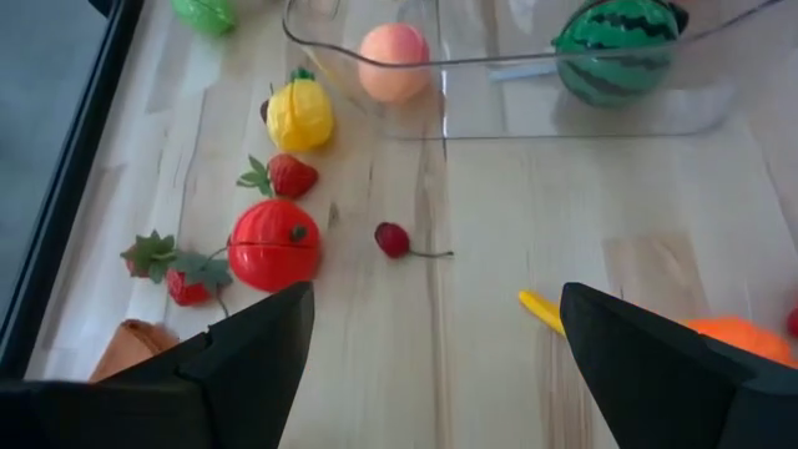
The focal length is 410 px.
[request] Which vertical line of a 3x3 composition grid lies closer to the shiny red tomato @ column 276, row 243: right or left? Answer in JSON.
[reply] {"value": "left"}
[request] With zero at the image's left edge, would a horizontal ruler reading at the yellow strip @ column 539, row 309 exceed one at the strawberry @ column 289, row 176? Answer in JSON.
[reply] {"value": "yes"}
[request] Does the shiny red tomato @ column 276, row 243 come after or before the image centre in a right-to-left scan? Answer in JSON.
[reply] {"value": "after"}
